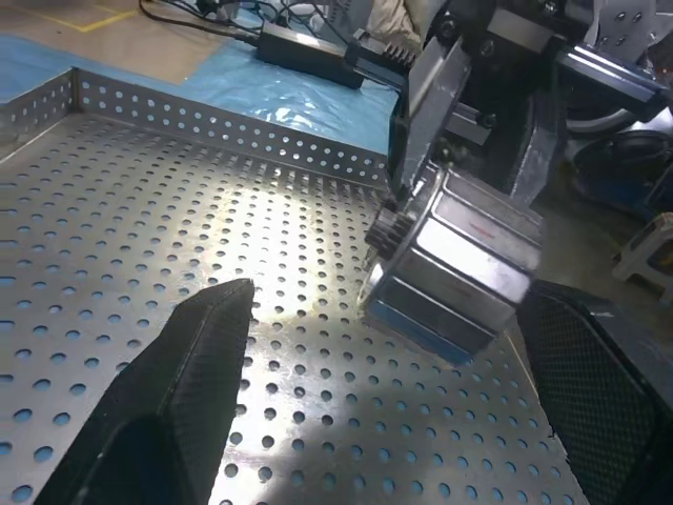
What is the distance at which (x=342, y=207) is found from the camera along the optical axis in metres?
0.388

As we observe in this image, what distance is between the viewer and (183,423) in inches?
2.44

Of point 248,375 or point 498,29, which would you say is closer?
point 498,29

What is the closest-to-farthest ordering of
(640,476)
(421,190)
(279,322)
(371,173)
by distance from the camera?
1. (640,476)
2. (421,190)
3. (279,322)
4. (371,173)

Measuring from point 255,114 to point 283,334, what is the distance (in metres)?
0.358

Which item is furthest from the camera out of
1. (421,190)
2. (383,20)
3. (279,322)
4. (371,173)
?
(383,20)

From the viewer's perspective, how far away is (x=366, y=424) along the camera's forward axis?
21.0 centimetres

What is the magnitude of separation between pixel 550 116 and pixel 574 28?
0.093 feet

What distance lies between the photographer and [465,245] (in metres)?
0.085

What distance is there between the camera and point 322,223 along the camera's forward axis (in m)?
0.358

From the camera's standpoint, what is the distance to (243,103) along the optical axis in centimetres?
53.5

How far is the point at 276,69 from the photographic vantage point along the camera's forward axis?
705 mm

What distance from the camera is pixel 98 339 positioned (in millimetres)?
204

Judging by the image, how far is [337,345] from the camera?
24.7 cm

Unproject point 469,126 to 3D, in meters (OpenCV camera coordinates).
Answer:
(0.049, -0.048, 0.152)

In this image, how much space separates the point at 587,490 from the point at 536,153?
84mm

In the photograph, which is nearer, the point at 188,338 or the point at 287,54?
the point at 188,338

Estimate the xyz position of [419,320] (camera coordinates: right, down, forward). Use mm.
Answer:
(18, 14, 92)

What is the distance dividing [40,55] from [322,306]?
45.6cm

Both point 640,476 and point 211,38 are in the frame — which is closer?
point 640,476

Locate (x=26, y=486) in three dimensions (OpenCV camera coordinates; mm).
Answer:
(-113, 84, 148)

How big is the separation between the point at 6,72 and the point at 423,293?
1.646 feet

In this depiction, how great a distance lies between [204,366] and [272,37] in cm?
75.6
